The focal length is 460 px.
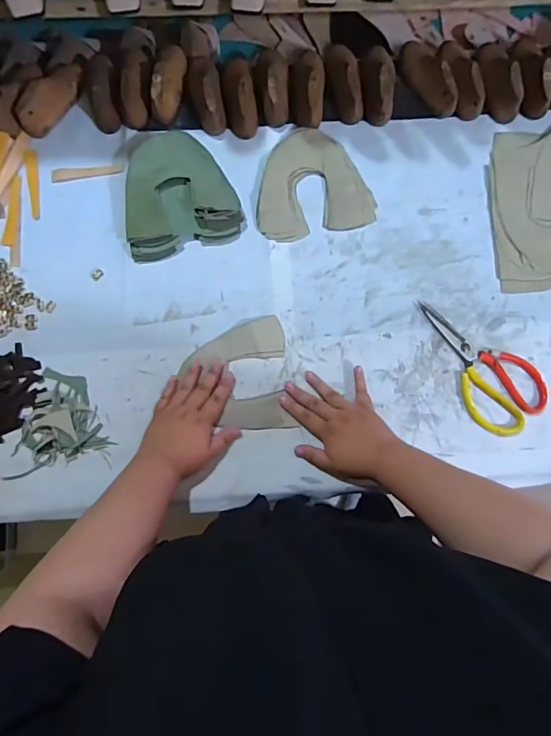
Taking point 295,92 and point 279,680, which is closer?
point 279,680

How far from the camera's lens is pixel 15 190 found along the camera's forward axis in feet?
2.36

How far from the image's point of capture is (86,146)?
74.3 centimetres

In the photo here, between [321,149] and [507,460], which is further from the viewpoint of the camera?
[321,149]

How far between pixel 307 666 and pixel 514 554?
0.847 feet

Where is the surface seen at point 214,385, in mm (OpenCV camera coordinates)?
(-87, 25, 647)

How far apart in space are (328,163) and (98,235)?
369 millimetres

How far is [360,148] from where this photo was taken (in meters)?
0.73

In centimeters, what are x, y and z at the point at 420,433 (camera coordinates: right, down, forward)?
(20.0, 9.0, 64.3)

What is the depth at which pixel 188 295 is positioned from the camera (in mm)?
687

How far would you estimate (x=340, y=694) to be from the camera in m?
0.23

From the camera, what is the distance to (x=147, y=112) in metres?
0.74

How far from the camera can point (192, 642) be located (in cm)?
25.3

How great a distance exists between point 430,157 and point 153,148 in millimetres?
428

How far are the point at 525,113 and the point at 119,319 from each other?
69.2cm

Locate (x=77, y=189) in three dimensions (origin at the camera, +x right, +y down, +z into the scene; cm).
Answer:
(-31.4, -28.2, 72.7)

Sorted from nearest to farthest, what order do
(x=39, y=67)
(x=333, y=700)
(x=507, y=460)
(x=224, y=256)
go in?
(x=333, y=700), (x=507, y=460), (x=224, y=256), (x=39, y=67)

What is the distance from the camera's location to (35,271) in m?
0.70

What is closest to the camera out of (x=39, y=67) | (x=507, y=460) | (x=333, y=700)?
(x=333, y=700)

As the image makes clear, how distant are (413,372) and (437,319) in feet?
0.28

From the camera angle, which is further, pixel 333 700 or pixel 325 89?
pixel 325 89

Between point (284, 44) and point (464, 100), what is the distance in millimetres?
422

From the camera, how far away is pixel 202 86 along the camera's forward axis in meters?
0.70
